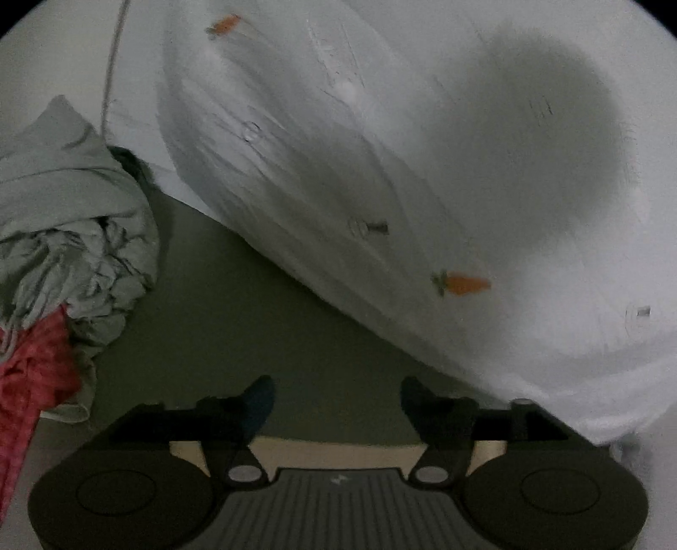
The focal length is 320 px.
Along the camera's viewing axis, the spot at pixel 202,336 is 37.1 centimeters out.
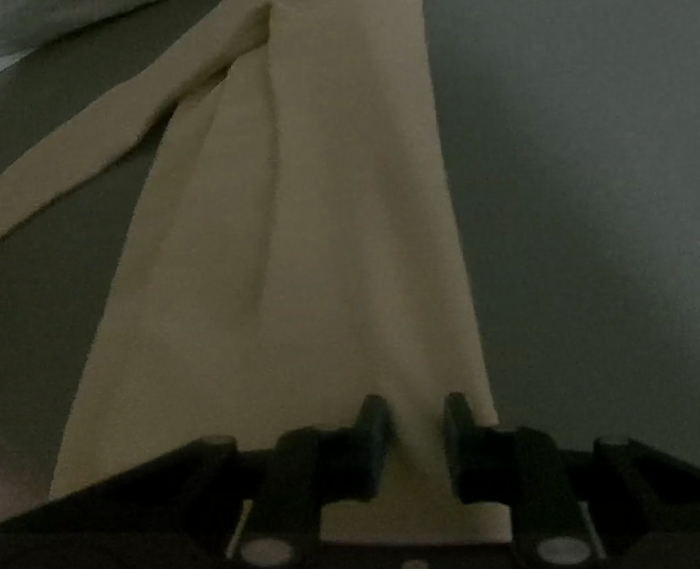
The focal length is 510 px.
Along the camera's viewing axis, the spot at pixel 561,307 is 18.3 centimeters out.
